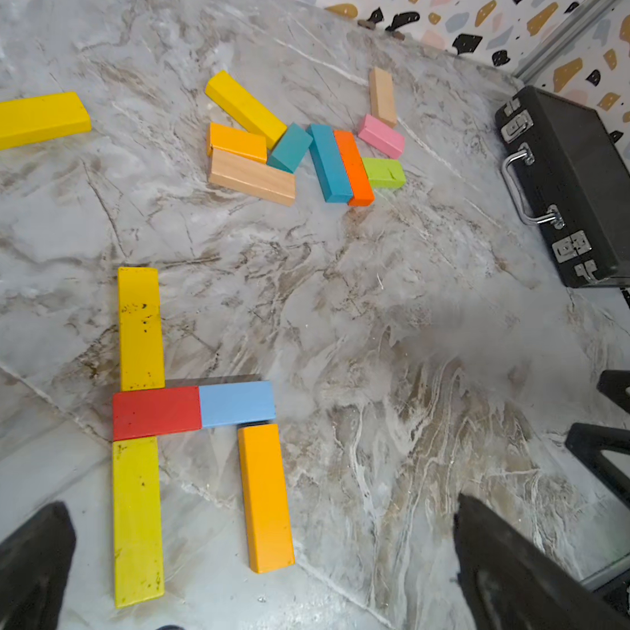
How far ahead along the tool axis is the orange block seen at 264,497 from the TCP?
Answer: 126mm
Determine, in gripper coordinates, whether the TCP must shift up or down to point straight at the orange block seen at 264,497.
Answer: down
